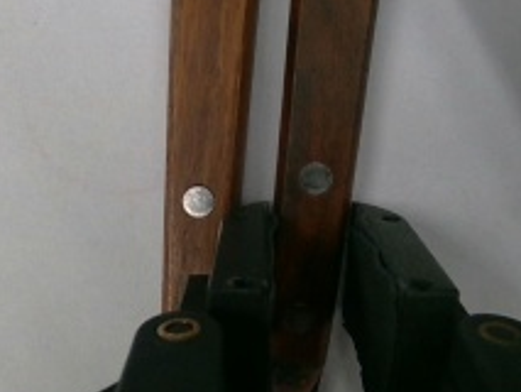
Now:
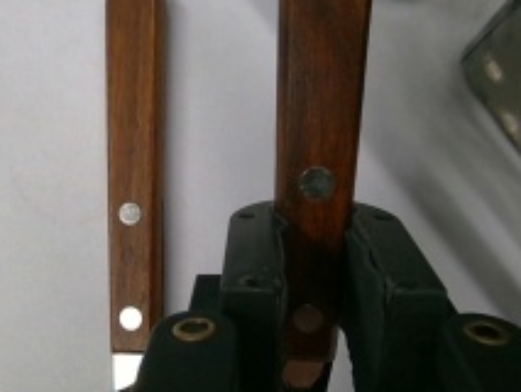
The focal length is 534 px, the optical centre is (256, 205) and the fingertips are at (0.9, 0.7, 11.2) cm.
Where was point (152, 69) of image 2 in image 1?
out of view
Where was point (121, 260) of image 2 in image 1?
[182, 264]
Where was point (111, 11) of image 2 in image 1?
out of view
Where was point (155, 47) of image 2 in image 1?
out of view
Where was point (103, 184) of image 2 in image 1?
[161, 155]
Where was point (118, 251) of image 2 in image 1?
[179, 251]
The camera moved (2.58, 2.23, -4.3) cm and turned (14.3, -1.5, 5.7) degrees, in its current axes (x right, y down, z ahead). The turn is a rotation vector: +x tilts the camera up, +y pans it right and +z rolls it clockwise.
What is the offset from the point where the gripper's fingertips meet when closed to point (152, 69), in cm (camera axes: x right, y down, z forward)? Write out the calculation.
In image 1: out of view, so can't triangulate
Depth by eye: about 14.1 cm
Right of the camera = (x - centre x) * depth / focal length = (152 - 256) * 14.1 / 534 = -2.7 cm
Down from the camera = (y - centre y) * depth / focal length = (69 - 205) * 14.1 / 534 = -3.6 cm
Offset = (right, down, depth) - fingertips = (-2.7, -3.6, 14.1) - (0.9, 0.7, 11.2) = (-3.6, -4.3, 2.9) cm
If I closed now, would that point be between the fingertips? no
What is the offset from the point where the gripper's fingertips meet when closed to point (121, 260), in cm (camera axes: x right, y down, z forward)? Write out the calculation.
In image 1: (182, 264)
Lens distortion: small
With the camera's turn undone = (182, 264) rotated by (-14.3, 1.5, -5.7) degrees = (206, 412)
Shift in y = 412 - 260 = 152 px
Pixels from centre = 412 - 205 = 207 px
Depth = (focal length * move down - pixels from centre * move ahead) / shift = (534 * 2.23 - 207 * (-4.3)) / 152 = (1190.82 - (-890.1)) / 152 = 2080.92 / 152 = 13.7 cm
Right of the camera = (x - centre x) * depth / focal length = (121 - 256) * 13.7 / 534 = -3.5 cm
Down from the camera = (y - centre y) * depth / focal length = (260 - 205) * 13.7 / 534 = 1.4 cm
Offset = (right, down, depth) - fingertips = (-3.5, 1.4, 13.7) - (0.9, 0.7, 11.2) = (-4.4, 0.7, 2.5) cm
If I closed now, would that point be between the fingertips? no
